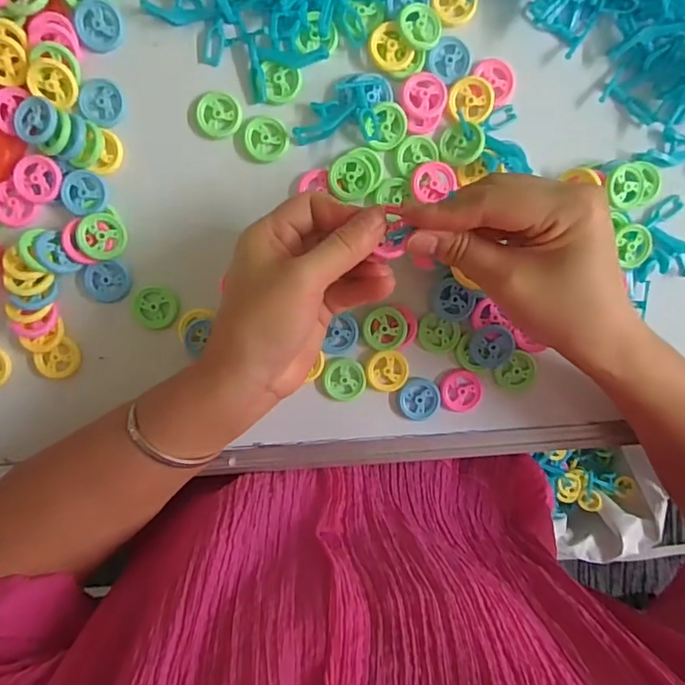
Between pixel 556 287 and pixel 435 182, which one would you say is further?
pixel 435 182

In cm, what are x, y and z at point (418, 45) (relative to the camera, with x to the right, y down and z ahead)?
(4.8, -19.1, 34.2)

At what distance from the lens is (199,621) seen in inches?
10.85

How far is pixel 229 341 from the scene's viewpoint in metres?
0.272

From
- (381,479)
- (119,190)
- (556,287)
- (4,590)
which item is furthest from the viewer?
(381,479)

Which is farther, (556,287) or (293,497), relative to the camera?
(293,497)

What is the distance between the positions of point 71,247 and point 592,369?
321 millimetres

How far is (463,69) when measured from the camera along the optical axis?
13.79 inches

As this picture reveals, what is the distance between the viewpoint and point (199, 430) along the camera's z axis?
289mm

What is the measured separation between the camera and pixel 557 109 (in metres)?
0.359

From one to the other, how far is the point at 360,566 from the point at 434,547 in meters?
0.051

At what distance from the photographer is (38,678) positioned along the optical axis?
0.831 ft

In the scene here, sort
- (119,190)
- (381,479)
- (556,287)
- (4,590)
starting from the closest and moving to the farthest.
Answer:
(556,287) < (4,590) < (119,190) < (381,479)

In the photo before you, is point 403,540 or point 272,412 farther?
point 272,412

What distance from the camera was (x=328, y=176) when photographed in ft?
1.142

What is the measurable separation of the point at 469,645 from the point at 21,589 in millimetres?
247

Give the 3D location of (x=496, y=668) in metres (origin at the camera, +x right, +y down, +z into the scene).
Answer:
(0.077, 0.162, 0.265)

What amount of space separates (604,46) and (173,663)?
0.448 meters

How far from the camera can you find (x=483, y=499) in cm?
42.1

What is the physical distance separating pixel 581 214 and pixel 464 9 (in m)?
0.188

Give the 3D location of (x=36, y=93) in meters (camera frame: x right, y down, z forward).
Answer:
(-0.191, -0.155, 0.333)

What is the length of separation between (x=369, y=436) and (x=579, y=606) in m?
0.164

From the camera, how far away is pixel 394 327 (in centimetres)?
35.9
